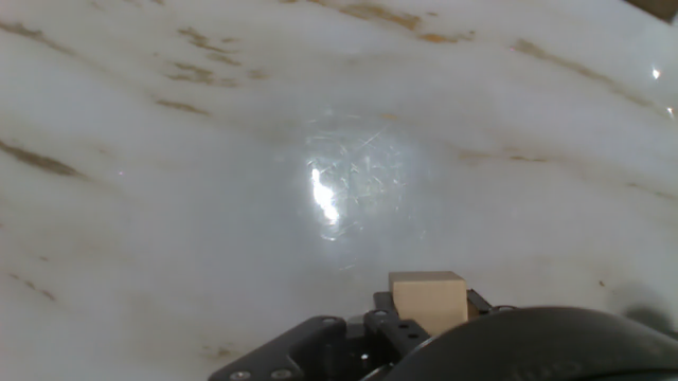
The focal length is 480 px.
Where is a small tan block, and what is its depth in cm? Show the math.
Pixel: (429, 291)
Endpoints: (394, 303), (466, 303)
Apparent size = 466 - 394 = 72 px
Real size ≈ 2.5 cm
Distance = focal length · real size / apparent size = 480 · 2.5 / 72 = 16.7 cm
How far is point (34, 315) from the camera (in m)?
0.235
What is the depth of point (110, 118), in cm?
24.8
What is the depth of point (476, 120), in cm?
23.8
